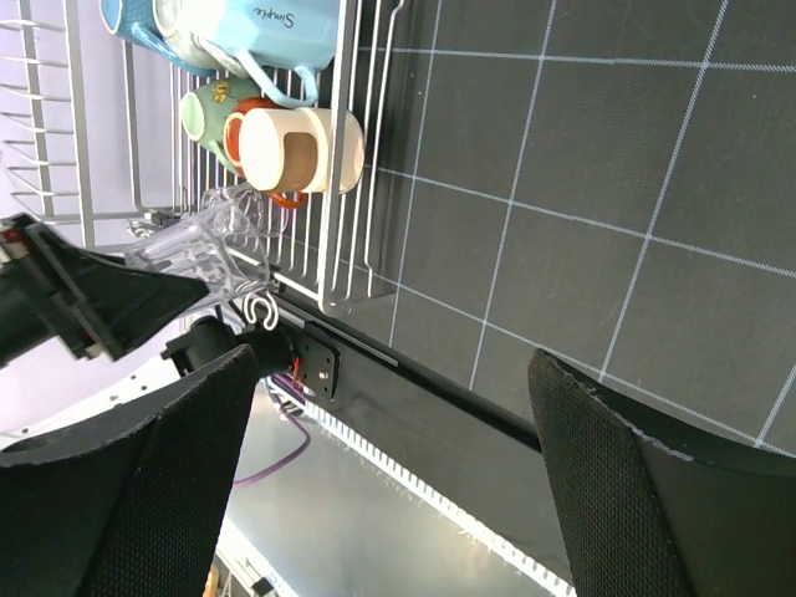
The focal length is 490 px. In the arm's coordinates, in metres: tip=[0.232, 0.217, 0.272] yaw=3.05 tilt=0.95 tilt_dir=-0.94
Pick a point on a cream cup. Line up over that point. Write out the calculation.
Cream cup: at (299, 149)
Going straight down, the gripper lands at: (648, 267)
Gap right in the picture ~ -0.229 m
Gap up in the picture ~ 0.081 m
Picture right, in the arm's axes = (cos(yaw), sin(yaw)) = (cos(3.05), sin(3.05)) = (-0.996, 0.091)
Picture up, in the arm's axes = (-sin(yaw), cos(yaw)) = (-0.091, -0.996)
Move = gap right * picture right + gap up * picture up = -0.229 * (-0.996, 0.091) + 0.081 * (-0.091, -0.996) = (0.221, -0.102) m
Goal = tip + move = (0.232, 0.217) + (0.221, -0.102) = (0.453, 0.115) m
Length of the move = sqrt(0.221**2 + (-0.102)**2) = 0.243 m
Lined up already (within 0.02 m)? 0.243 >= 0.02, so no
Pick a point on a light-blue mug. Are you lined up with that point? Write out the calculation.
Light-blue mug: at (292, 27)
Going straight down, the gripper lands at: (648, 267)
Gap right in the picture ~ -0.256 m
Gap up in the picture ~ 0.179 m
Picture right, in the arm's axes = (cos(yaw), sin(yaw)) = (cos(3.05), sin(3.05)) = (-0.996, 0.091)
Picture up, in the arm's axes = (-sin(yaw), cos(yaw)) = (-0.091, -0.996)
Move = gap right * picture right + gap up * picture up = -0.256 * (-0.996, 0.091) + 0.179 * (-0.091, -0.996) = (0.239, -0.202) m
Goal = tip + move = (0.232, 0.217) + (0.239, -0.202) = (0.471, 0.015) m
Length of the move = sqrt(0.239**2 + (-0.202)**2) = 0.313 m
Lined up (within 0.02 m)? 0.313 >= 0.02, so no
